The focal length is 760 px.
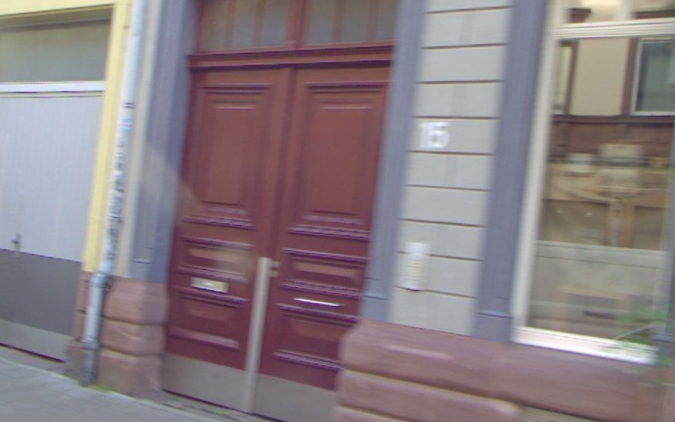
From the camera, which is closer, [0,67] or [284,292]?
[284,292]

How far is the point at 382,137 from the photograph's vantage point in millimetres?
6134

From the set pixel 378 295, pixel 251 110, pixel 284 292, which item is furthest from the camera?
pixel 251 110

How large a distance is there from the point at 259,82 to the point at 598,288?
3.33 meters

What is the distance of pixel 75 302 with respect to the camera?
25.2ft

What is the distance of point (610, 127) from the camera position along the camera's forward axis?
979 cm

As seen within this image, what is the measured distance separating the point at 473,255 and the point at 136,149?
11.4 feet

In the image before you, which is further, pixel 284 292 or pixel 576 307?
pixel 284 292

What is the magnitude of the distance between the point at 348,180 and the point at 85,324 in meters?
2.93

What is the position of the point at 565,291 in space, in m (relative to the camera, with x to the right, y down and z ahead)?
(1.61, 0.55, 5.34)

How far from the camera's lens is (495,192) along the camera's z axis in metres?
5.28

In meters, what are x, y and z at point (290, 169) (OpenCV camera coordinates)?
(-0.41, -0.34, 6.51)

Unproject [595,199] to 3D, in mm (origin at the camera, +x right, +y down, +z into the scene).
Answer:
(1928, -76, 5719)

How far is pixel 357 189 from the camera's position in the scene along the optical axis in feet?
20.4

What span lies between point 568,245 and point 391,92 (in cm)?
179

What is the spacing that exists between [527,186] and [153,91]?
11.8 ft

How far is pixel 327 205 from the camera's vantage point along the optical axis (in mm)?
6332

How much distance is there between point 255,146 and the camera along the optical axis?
6769 mm

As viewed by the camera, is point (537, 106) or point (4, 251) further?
point (4, 251)

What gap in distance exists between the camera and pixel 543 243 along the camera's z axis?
5924 millimetres

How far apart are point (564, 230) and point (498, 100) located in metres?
1.17

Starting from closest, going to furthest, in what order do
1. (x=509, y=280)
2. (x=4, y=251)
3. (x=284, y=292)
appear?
(x=509, y=280)
(x=284, y=292)
(x=4, y=251)

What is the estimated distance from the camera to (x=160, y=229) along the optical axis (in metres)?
6.95
